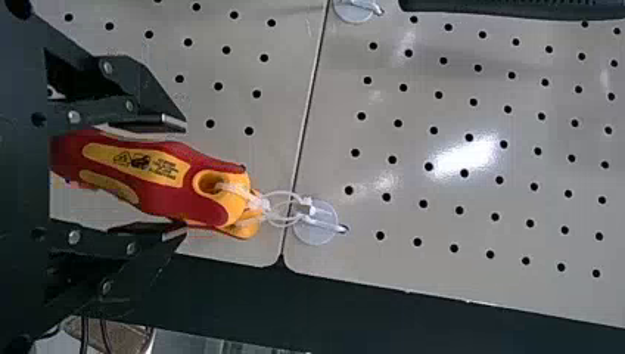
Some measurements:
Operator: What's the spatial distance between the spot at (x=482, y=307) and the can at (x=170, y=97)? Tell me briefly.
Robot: This photo doesn't show any can.
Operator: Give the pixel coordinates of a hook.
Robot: (x=317, y=221)
